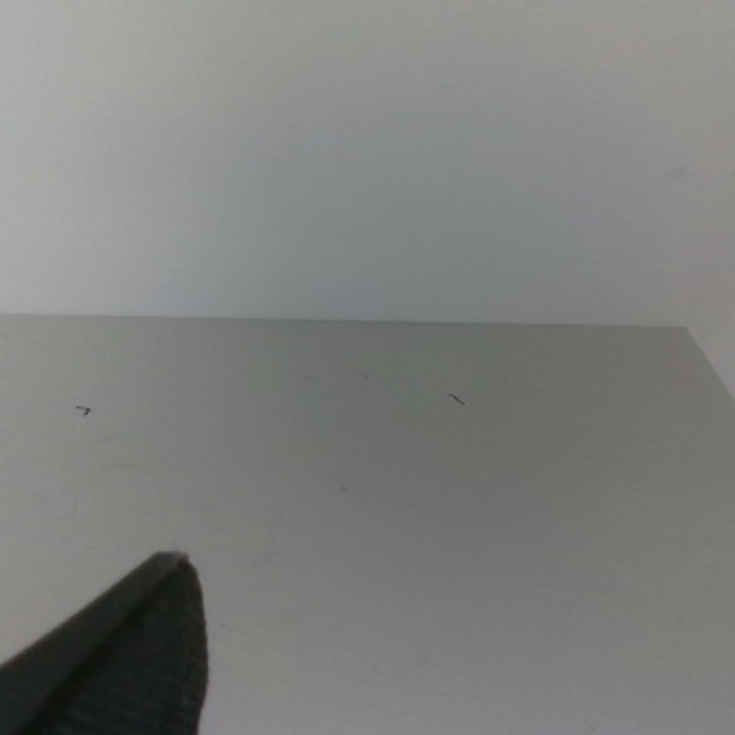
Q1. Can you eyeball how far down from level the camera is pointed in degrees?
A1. around 25°

